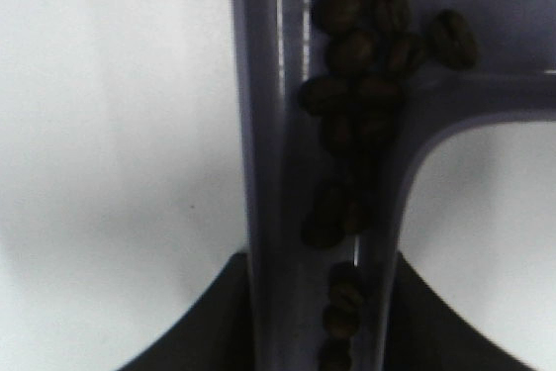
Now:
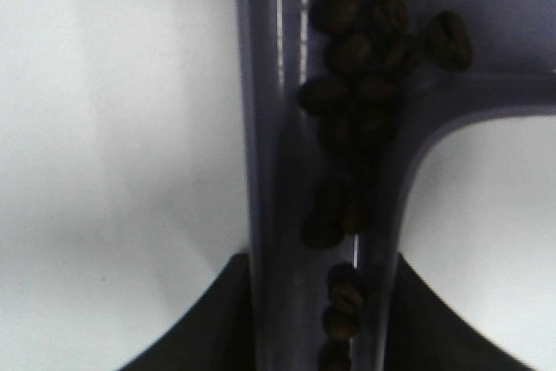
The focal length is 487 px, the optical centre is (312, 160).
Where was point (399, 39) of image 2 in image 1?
moved
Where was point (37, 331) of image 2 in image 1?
[117, 261]
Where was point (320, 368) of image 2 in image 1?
moved
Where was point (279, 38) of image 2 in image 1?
moved
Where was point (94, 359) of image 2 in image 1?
[175, 294]
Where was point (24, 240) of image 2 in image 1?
[106, 160]
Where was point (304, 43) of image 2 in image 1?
moved
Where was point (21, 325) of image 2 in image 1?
[101, 254]
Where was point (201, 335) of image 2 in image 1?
on the gripper
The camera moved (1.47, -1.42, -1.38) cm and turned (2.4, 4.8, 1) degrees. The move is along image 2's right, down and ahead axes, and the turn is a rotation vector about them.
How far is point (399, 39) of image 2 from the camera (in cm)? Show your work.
In image 1: it moved, so can't triangulate
Depth by eye ≈ 9.6 cm
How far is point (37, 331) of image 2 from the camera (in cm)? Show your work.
In image 1: (117, 261)
Lens distortion: small
With the camera's turn undone = (117, 261) rotated by (-2.4, -4.8, -1) degrees = (68, 291)
Parallax in y = 291 − 331 = -40 px
Pixels from centre = 291 − 160 = 131 px
Depth = (focal length × move down − pixels from centre × move ahead) ÷ parallax = (487 × (-1.42) − 131 × (-1.38)) ÷ (-40) = (-691.54 − (-180.78)) ÷ (-40) = -510.76 ÷ (-40) = 12.8 cm
